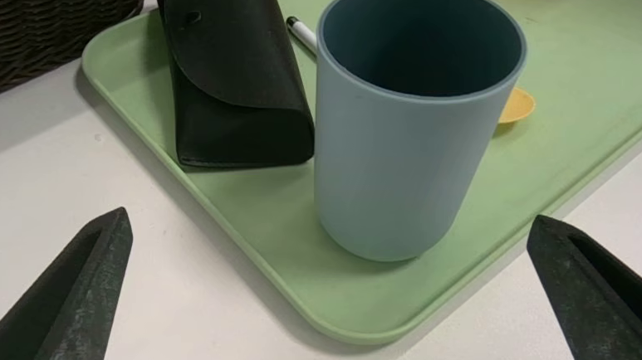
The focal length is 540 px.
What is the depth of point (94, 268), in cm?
9.7
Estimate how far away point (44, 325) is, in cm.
8.5
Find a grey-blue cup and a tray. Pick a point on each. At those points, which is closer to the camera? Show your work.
Grey-blue cup: pixel (422, 49), depth: about 23.0 cm
Tray: pixel (636, 32), depth: about 36.4 cm
Depths: 23.0 < 36.4
Answer: grey-blue cup
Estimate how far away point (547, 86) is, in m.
0.33
